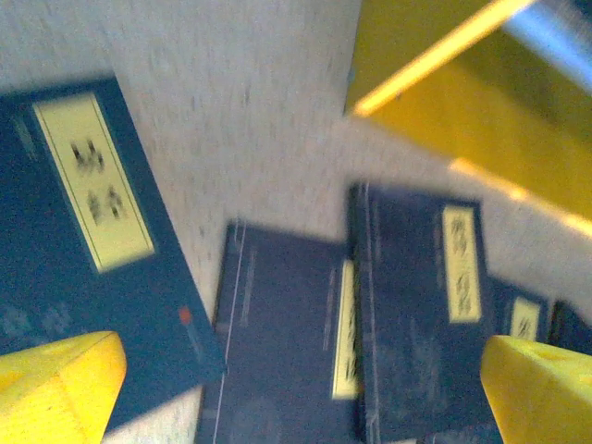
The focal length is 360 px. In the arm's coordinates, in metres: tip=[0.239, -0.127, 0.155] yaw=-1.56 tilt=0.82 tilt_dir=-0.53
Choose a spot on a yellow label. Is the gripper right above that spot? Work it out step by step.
Yellow label: at (72, 122)
Spot straight below the gripper: (192, 321)
Error right in the image ≈ -0.071 m
Error up in the image ≈ 0.106 m
Image right, in the arm's axes = (cos(yaw), sin(yaw)) = (cos(-1.56), sin(-1.56)) = (0.011, -1.000)
Image up, in the arm's axes = (-sin(yaw), cos(yaw)) = (1.000, 0.011)
Move = error right * image right + error up * image up = -0.071 * (0.011, -1.000) + 0.106 * (1.000, 0.011) = (0.105, 0.072) m
Target = tip + move = (0.239, -0.127) + (0.105, 0.072) = (0.344, -0.055) m
Length of the move = sqrt(0.105^2 + 0.072^2) = 0.127 m
Lined up (within 0.02 m)? 0.127 >= 0.02, so no
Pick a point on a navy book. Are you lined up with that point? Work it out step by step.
Navy book: at (93, 259)
Spot straight below the gripper: (192, 321)
Error right in the image ≈ -0.053 m
Error up in the image ≈ 0.033 m
Image right, in the arm's axes = (cos(yaw), sin(yaw)) = (cos(-1.56), sin(-1.56)) = (0.011, -1.000)
Image up, in the arm's axes = (-sin(yaw), cos(yaw)) = (1.000, 0.011)
Move = error right * image right + error up * image up = -0.053 * (0.011, -1.000) + 0.033 * (1.000, 0.011) = (0.032, 0.053) m
Target = tip + move = (0.239, -0.127) + (0.032, 0.053) = (0.271, -0.074) m
Length of the move = sqrt(0.032^2 + 0.053^2) = 0.062 m
Lined up (within 0.02 m)? 0.062 >= 0.02, so no
